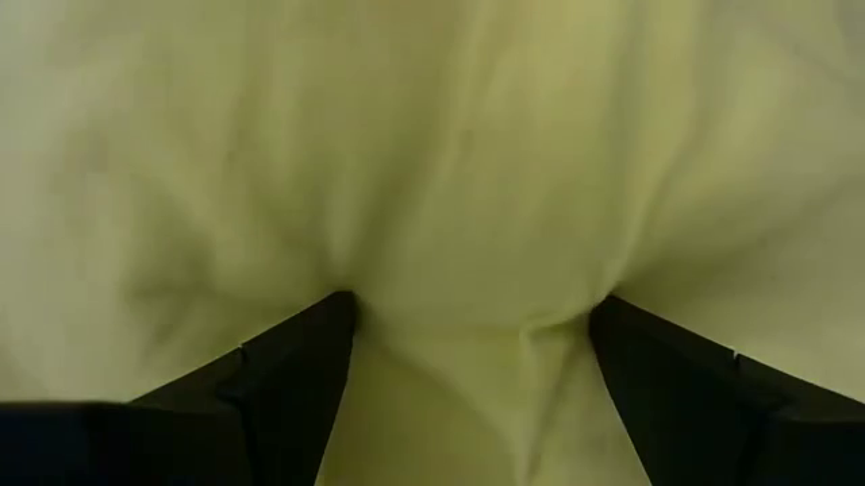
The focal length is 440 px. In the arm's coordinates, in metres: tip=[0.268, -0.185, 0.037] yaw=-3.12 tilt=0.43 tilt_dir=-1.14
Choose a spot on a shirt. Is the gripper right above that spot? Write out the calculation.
Shirt: pixel (472, 161)
Going straight down, the gripper lands at: (476, 323)
Offset right in the picture ≈ 0.000 m
Offset up in the picture ≈ 0.038 m
Picture right, in the arm's axes = (cos(yaw), sin(yaw)) = (cos(-3.12), sin(-3.12)) = (-1.000, -0.022)
Picture up, in the arm's axes = (-sin(yaw), cos(yaw)) = (0.022, -1.000)
Move = offset right × picture right + offset up × picture up = 0.000 × (-1.000, -0.022) + 0.038 × (0.022, -1.000) = (0.001, -0.038) m
New position = tip + move = (0.268, -0.185) + (0.001, -0.038) = (0.269, -0.223) m
Length of the move = √(0.001² + (-0.038)²) = 0.038 m
Lined up (within 0.02 m)? 0.038 ≥ 0.02, so no
